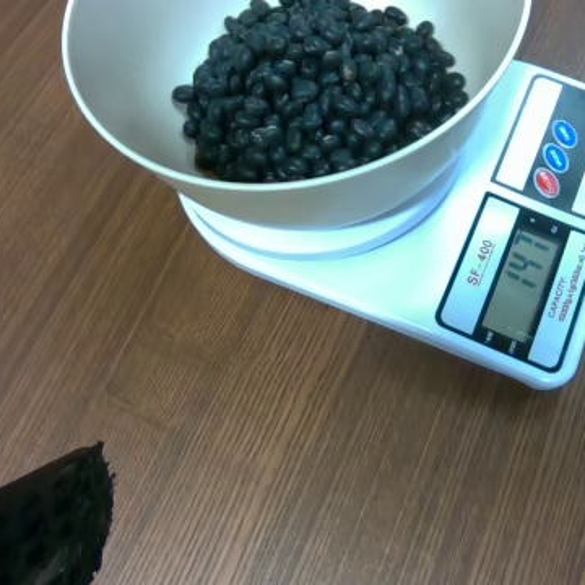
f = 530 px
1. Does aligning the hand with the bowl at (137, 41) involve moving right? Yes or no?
No
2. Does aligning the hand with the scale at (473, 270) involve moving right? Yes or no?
Yes
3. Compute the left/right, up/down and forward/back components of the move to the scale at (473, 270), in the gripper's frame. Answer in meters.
0.046 m right, then 0.020 m down, then 0.141 m forward
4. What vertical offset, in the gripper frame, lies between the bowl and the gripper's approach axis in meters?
0.071 m up
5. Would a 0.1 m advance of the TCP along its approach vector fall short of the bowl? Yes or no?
Yes
